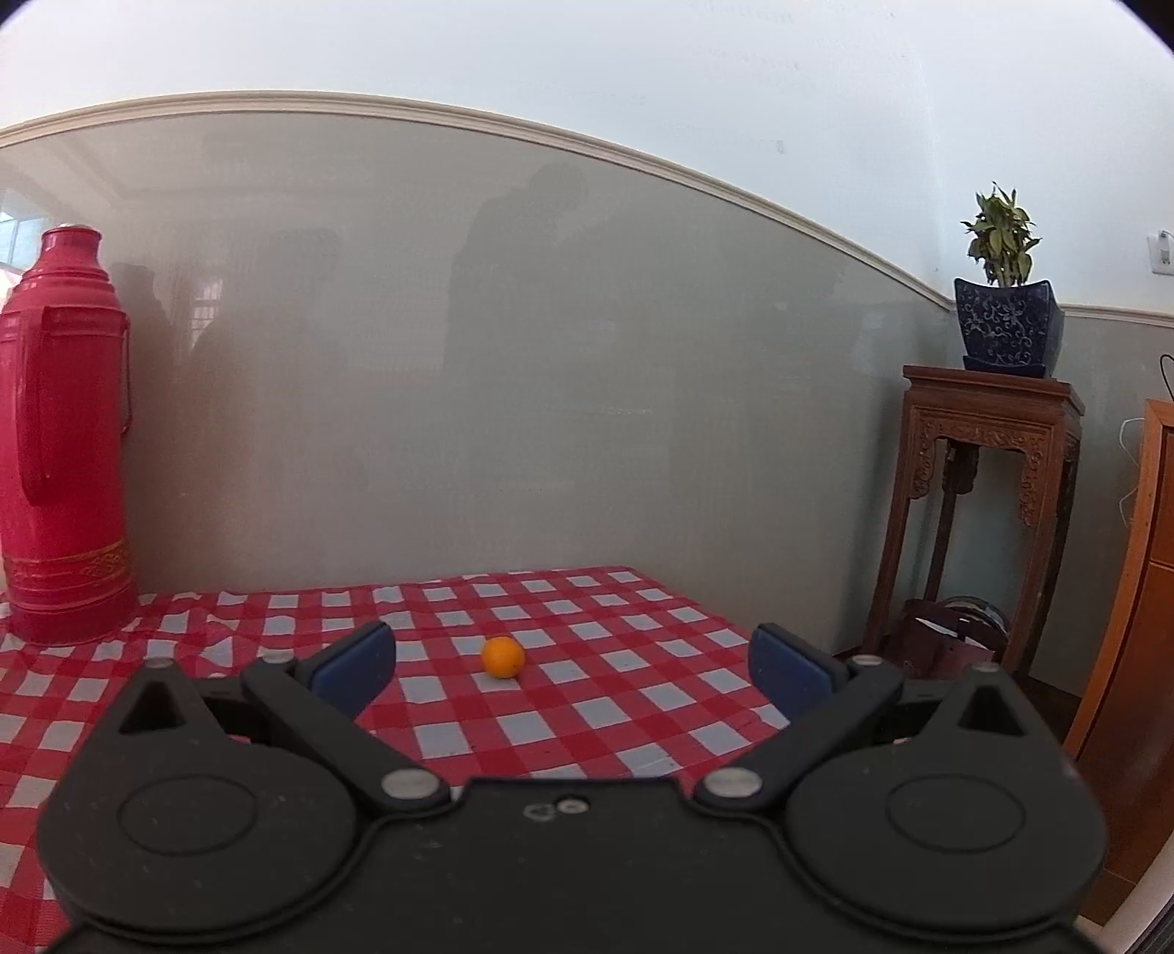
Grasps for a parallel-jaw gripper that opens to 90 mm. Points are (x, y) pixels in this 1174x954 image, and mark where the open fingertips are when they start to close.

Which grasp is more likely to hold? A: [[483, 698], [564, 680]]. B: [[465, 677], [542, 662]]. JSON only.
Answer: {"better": "B", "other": "misses"}

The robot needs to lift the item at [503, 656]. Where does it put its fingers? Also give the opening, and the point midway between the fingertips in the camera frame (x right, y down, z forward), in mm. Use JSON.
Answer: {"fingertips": [[452, 669], [552, 666]], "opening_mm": 76, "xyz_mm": [-54, 127, 394]}

